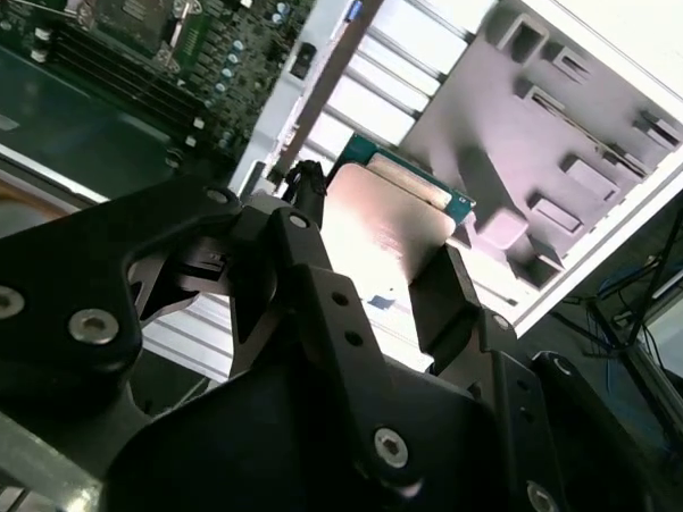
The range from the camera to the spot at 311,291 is 8.7 cm.
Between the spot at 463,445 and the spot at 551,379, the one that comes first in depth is the spot at 463,445.
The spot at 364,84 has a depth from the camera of 41.8 cm.
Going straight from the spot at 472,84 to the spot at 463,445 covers 38.9 cm.
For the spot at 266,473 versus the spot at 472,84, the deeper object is the spot at 472,84.
